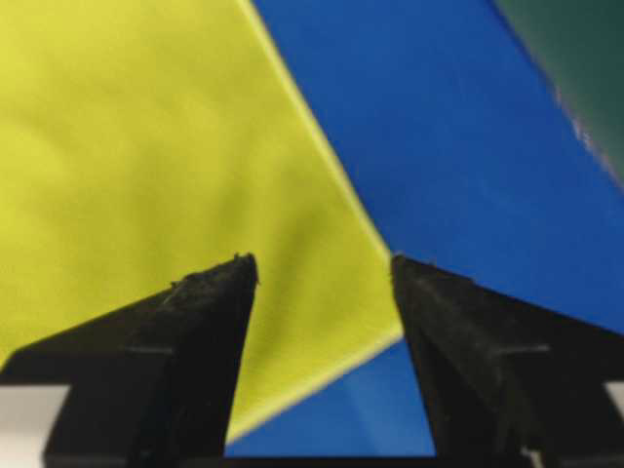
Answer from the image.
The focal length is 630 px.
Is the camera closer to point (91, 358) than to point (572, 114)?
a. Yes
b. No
a
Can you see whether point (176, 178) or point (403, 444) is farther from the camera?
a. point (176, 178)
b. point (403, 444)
a
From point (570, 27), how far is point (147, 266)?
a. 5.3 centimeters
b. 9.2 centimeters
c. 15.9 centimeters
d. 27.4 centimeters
d
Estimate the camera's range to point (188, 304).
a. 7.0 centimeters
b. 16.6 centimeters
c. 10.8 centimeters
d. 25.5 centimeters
c
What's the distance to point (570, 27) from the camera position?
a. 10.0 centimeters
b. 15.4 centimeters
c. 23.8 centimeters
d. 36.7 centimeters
d
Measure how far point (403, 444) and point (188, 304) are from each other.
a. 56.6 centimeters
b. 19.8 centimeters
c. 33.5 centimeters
b
